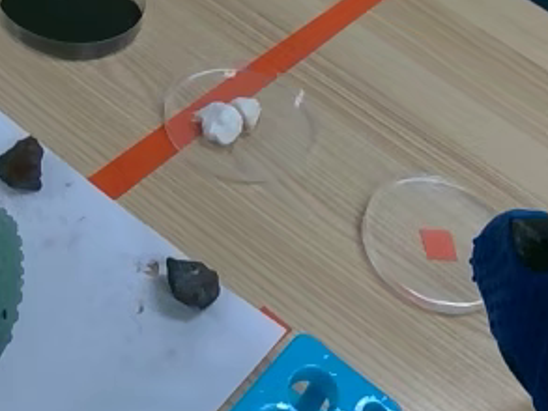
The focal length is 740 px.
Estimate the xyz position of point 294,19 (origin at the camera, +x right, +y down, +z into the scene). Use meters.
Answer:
(0.015, -0.131, 0.517)

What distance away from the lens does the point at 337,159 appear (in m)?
0.443

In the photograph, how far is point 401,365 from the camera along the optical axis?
0.366 metres

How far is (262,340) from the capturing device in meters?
0.358

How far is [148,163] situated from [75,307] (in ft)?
0.321

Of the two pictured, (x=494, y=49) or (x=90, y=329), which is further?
(x=494, y=49)

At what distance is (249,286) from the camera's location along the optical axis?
37.7cm

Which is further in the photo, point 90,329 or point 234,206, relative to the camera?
point 234,206

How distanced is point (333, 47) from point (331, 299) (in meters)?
0.202

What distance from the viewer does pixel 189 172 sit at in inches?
16.31

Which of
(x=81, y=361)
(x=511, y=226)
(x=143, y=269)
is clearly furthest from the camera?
(x=143, y=269)

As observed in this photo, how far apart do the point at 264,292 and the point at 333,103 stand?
15.2cm

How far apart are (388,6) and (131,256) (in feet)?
0.968

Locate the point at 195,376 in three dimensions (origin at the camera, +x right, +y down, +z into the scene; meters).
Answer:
(-0.036, 0.079, 0.340)

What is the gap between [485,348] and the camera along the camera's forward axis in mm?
382

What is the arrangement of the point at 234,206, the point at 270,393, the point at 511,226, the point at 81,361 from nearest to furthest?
the point at 511,226 → the point at 270,393 → the point at 81,361 → the point at 234,206

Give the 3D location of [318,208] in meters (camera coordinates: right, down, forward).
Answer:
(0.026, 0.002, 0.418)

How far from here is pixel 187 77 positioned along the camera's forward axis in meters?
0.459

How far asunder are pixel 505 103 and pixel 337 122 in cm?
13.3

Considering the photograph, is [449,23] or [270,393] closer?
[270,393]

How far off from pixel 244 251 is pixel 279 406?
0.138m

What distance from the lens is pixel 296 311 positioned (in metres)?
0.374

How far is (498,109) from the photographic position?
0.503 metres
